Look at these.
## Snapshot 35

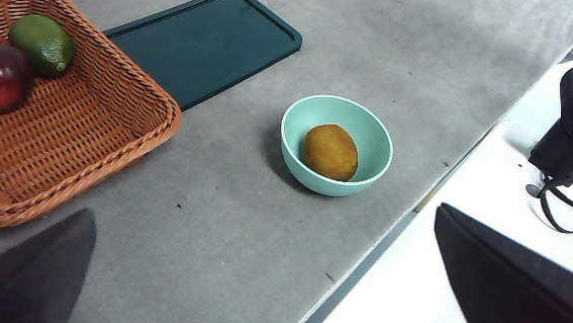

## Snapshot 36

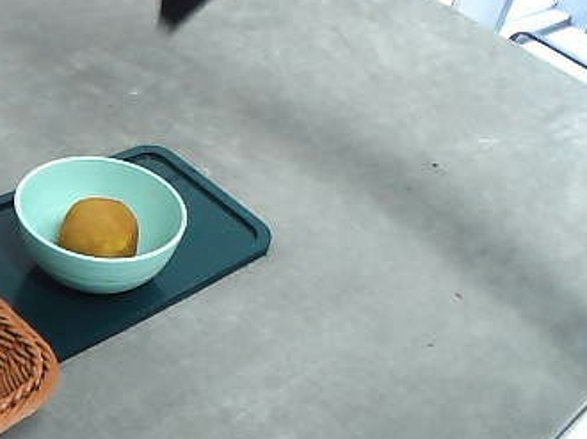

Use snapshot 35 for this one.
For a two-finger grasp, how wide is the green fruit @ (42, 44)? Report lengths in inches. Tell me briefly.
The green fruit @ (42, 44) is approximately 1.8 inches in width.
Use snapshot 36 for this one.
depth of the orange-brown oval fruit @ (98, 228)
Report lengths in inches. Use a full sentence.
Relative to the camera, the orange-brown oval fruit @ (98, 228) sits at a depth of 22.2 inches.
